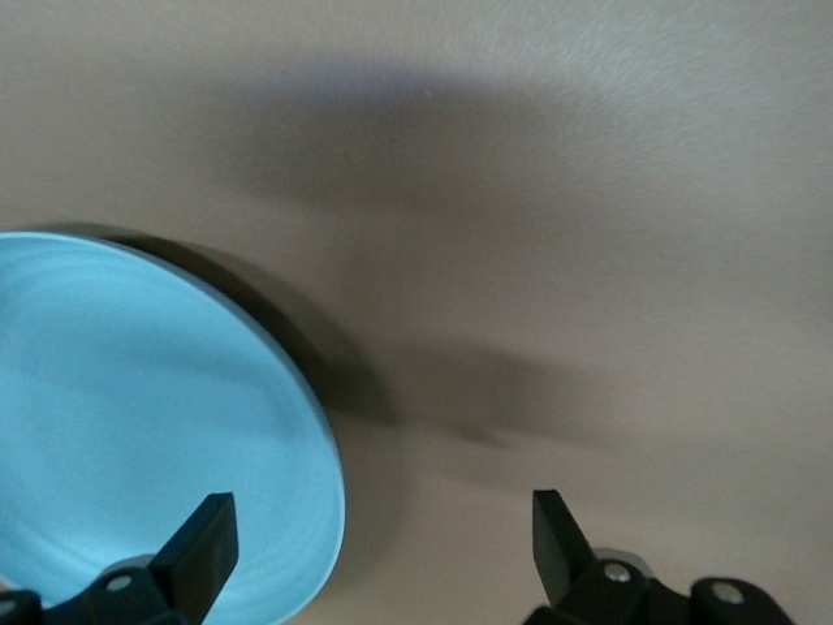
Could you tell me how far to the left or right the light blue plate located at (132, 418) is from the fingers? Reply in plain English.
For the light blue plate located at (132, 418): 0.112 metres left.

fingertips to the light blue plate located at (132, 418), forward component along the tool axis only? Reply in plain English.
0.053 metres or so.

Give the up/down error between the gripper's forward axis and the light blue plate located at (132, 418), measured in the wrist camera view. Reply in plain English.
It's 0.009 metres up.

